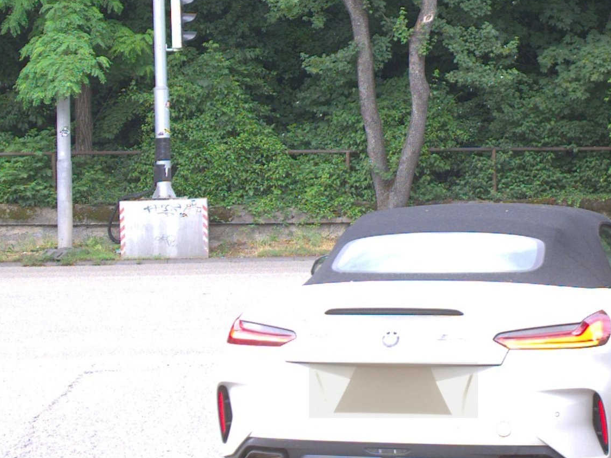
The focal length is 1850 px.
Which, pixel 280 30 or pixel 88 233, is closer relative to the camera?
pixel 88 233

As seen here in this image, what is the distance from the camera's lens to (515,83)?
3074cm

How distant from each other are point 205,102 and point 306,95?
12.5 feet

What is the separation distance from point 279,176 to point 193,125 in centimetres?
171

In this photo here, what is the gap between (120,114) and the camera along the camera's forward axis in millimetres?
34172

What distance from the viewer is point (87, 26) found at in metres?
30.6

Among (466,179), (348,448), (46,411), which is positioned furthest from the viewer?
(466,179)

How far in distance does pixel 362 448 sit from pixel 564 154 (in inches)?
993

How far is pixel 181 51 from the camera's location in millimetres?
30241

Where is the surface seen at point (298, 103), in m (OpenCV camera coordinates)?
(-0.13, -2.35, 34.88)

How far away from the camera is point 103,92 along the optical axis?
32.4 m

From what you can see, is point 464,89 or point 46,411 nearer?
point 46,411

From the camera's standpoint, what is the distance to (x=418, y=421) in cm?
744

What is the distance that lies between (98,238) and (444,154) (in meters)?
6.11

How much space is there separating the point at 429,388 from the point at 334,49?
90.8 feet

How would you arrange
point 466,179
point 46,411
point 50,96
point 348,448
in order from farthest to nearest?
point 466,179, point 50,96, point 46,411, point 348,448

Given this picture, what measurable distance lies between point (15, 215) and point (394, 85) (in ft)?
23.7

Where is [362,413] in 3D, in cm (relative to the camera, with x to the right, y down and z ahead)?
(23, 73, 740)

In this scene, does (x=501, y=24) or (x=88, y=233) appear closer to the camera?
(x=88, y=233)

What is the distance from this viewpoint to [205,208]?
29740 mm

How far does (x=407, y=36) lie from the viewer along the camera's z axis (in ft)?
104

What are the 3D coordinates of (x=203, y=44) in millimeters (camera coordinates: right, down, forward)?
(-1908, -3434, 34595)

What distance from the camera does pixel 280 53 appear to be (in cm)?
3447
